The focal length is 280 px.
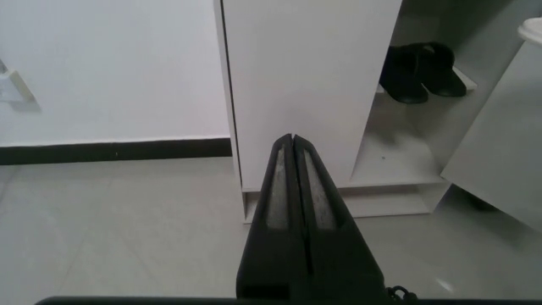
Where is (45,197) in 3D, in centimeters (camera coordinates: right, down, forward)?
(-61.7, 11.7, 75.6)

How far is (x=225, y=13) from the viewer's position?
1.123 ft

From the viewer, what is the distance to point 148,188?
30.30 inches

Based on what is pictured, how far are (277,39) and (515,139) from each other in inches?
17.61

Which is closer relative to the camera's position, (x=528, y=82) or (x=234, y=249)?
(x=528, y=82)

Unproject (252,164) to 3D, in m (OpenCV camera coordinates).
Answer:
(-0.034, 0.018, 0.526)

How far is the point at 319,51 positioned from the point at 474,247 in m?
0.607

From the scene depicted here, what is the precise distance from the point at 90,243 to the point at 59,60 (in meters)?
0.434

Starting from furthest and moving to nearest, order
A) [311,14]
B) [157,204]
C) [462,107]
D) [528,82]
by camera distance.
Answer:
[157,204] → [462,107] → [528,82] → [311,14]

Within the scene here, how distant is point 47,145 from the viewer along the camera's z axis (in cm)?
79.5

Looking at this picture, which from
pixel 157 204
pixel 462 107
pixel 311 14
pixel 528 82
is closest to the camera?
pixel 311 14

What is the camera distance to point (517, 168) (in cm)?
49.8

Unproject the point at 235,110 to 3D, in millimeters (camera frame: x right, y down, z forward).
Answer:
(-56, -70, 438)

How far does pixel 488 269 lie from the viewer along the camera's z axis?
0.615 meters

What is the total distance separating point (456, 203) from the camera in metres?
0.737

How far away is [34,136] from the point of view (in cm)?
77.7

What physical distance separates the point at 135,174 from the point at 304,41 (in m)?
0.643

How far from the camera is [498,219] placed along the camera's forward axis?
704 millimetres

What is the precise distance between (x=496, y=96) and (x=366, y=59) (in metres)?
0.254

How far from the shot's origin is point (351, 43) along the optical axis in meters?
0.388

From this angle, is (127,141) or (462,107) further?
(127,141)

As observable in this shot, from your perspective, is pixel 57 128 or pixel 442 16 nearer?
pixel 442 16

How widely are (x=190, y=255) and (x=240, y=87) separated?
1.379ft
